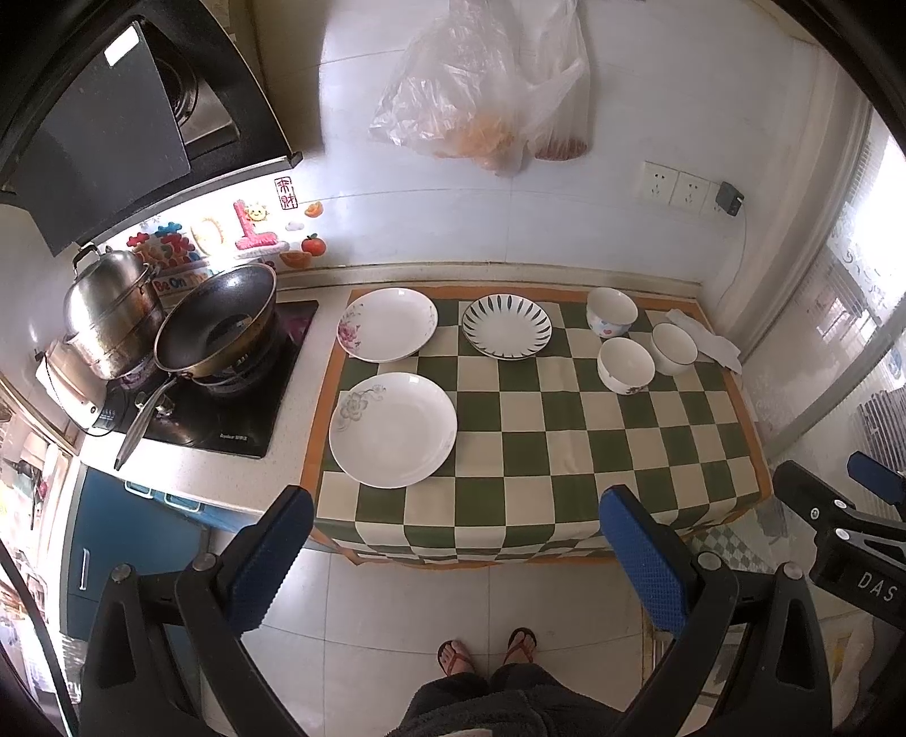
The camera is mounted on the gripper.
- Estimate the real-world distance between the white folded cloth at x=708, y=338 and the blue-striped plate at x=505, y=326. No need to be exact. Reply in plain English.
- That's roughly 50 cm.
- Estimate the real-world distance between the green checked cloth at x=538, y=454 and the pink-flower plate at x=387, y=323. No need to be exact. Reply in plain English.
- That's roughly 40 cm.
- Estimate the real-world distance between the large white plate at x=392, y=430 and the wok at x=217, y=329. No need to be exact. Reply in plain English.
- That's roughly 49 cm.
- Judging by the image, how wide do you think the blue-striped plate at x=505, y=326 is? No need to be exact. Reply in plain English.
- 18 cm wide.
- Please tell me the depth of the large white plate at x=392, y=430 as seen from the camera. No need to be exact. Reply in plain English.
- I'd estimate 57 cm.
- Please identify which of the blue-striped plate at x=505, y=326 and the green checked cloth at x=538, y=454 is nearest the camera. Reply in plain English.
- The nearer one is the green checked cloth.
